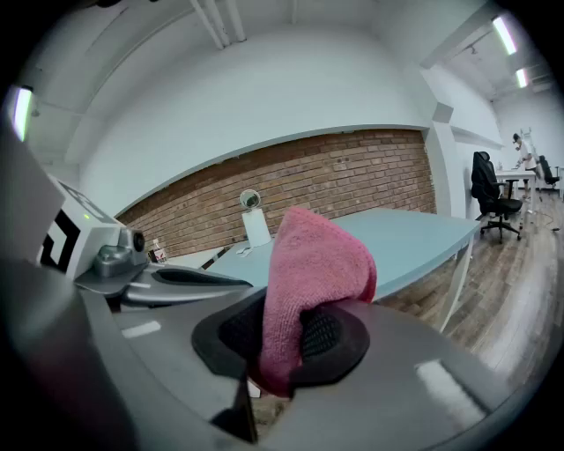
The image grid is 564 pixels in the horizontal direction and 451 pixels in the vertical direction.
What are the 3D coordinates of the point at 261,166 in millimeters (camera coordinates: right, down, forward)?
(-170, -425, 958)

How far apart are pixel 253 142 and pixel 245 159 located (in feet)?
0.586

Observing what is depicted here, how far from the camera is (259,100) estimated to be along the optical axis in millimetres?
765

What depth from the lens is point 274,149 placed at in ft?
3.081

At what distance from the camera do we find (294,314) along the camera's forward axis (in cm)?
7.4

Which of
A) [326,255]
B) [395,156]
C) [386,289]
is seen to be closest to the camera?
[326,255]

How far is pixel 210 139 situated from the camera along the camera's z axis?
2.653 feet

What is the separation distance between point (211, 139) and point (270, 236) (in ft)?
2.746

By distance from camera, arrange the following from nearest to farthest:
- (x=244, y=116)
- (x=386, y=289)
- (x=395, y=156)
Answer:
(x=386, y=289) < (x=244, y=116) < (x=395, y=156)

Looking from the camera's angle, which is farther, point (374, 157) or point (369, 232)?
point (374, 157)

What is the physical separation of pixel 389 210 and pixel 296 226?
3.249 feet

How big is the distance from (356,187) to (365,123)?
498mm

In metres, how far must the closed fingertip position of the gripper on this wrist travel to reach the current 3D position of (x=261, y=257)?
0.513

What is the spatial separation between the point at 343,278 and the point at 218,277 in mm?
120

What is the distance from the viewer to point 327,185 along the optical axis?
966 millimetres

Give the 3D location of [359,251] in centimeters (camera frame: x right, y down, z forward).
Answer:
(5.3, 2.1, 8.6)

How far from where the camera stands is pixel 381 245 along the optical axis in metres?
0.390

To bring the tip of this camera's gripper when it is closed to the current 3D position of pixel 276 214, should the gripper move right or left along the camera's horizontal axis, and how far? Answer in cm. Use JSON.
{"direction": "left", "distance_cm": 5.0}

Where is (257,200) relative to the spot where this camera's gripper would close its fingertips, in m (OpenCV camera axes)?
(-0.162, -0.195, 0.745)

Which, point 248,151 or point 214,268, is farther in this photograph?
point 248,151

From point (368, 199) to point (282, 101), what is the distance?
3.264ft

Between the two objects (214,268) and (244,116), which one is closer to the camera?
(214,268)

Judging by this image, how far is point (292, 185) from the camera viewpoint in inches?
38.32

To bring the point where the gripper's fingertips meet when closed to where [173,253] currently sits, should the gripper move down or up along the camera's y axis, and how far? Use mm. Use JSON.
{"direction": "down", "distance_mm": 252}

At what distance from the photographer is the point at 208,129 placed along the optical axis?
2.618 feet

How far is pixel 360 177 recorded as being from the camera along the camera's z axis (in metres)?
0.949

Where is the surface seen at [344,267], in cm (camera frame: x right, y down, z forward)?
(4.0, 3.0, 8.2)
